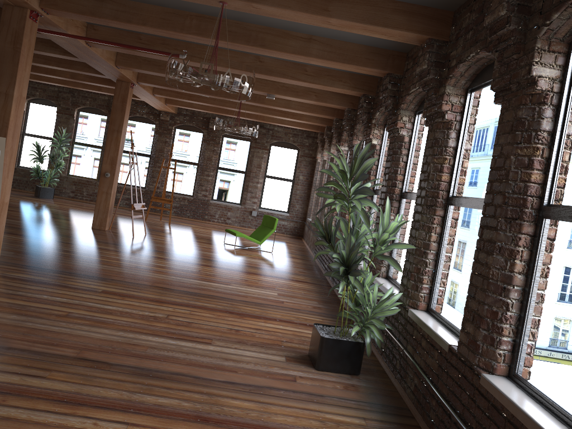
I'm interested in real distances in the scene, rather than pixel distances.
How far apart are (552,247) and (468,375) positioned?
966 millimetres

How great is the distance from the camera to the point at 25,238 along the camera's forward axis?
8015 mm

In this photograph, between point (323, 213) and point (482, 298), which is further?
point (323, 213)

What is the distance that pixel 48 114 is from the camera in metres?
15.0

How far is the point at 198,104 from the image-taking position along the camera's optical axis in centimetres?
1310

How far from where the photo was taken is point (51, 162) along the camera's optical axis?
1403 cm

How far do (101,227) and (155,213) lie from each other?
483 centimetres

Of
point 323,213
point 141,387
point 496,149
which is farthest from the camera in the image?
point 323,213

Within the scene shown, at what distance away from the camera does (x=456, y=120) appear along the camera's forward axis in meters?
4.38

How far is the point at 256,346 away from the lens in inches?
188

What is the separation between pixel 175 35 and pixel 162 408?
4.29m

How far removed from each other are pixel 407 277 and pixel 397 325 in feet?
1.57

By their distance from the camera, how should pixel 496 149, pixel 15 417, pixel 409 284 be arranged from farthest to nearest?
1. pixel 409 284
2. pixel 496 149
3. pixel 15 417

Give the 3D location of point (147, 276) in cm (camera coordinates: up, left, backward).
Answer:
(-117, 192, -687)

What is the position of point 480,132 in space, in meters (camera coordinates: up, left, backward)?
(0.48, -1.58, -4.04)

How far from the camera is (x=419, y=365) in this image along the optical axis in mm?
3937

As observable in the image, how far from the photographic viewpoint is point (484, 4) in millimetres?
3784

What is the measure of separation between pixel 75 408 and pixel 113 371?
61cm

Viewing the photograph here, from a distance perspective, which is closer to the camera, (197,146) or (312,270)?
(312,270)

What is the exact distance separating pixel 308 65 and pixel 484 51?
397 cm

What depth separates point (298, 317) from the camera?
6.09 metres

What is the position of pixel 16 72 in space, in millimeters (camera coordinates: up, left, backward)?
(1377, 3125, -5737)

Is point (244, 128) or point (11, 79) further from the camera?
point (244, 128)
